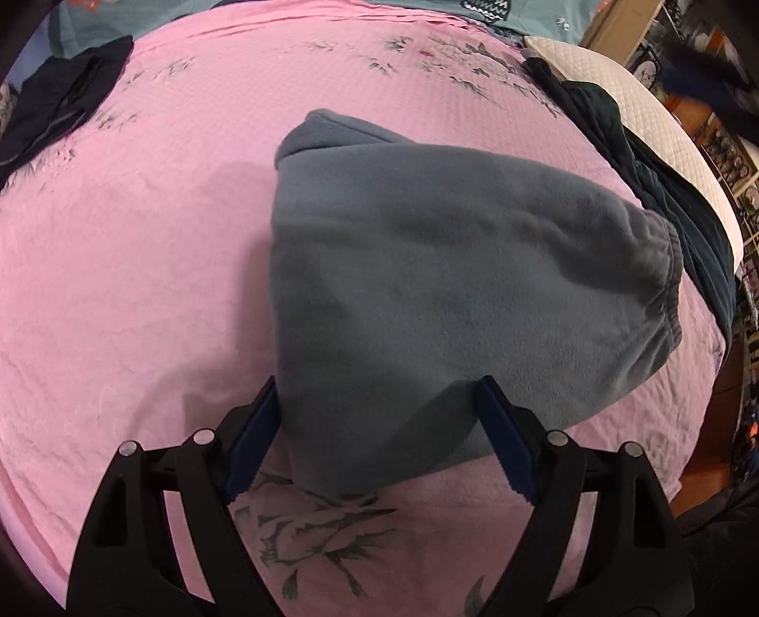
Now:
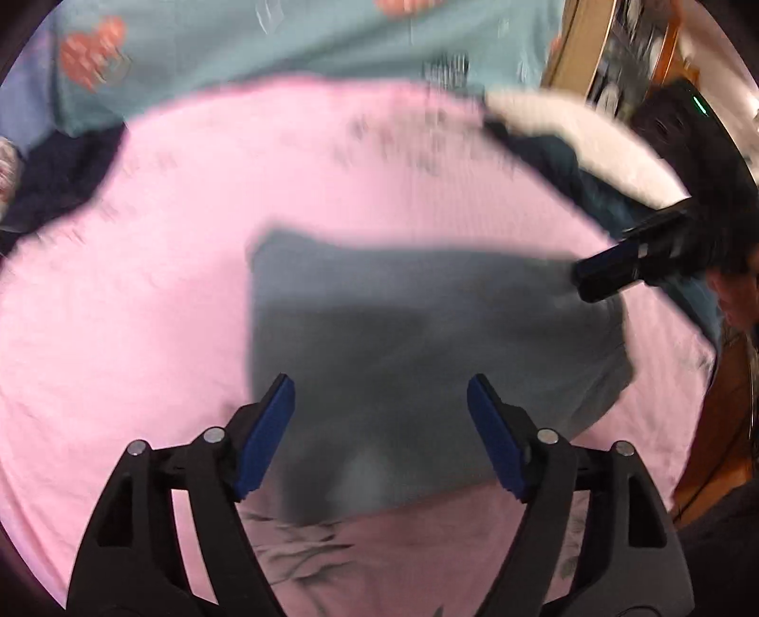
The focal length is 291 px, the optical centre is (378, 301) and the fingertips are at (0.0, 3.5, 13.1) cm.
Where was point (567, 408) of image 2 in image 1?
[626, 358]
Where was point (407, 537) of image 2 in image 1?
[457, 499]
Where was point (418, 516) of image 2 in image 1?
[470, 473]
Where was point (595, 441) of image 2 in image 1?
[634, 404]
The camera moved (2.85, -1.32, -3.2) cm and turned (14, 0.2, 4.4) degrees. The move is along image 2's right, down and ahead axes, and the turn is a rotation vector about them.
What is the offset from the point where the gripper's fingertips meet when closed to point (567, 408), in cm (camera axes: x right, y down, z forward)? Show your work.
In image 1: (626, 358)
Lens distortion: too large to triangulate
Estimated depth ≈ 15.2 cm
Right of the camera ≈ 12.4 cm
Down from the camera ≈ 7.0 cm
Offset = (right, down, depth) - fingertips = (12.4, 7.0, 15.2) - (0.0, 3.5, 13.1) = (12.4, 3.5, 2.1) cm
Is that point where the fingertips would close? no
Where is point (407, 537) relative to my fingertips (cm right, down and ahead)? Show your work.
In image 1: (457, 499)
Lens distortion: too large to triangulate
Estimated depth ≈ 11.5 cm
Right of the camera ≈ 1.5 cm
Down from the camera ≈ 12.5 cm
Offset = (right, down, depth) - fingertips = (1.5, 12.5, 11.5) - (0.0, 3.5, 13.1) = (1.5, 9.0, -1.6) cm
Is that point where the fingertips would close? no
